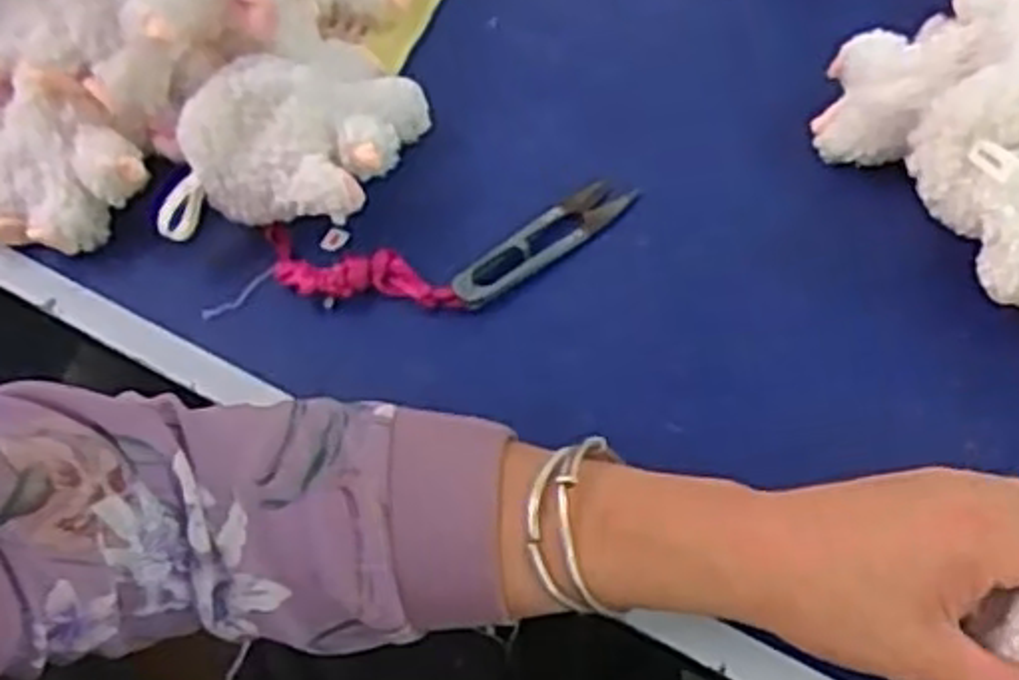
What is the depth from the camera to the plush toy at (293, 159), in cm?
53.3
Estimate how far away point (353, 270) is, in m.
0.53
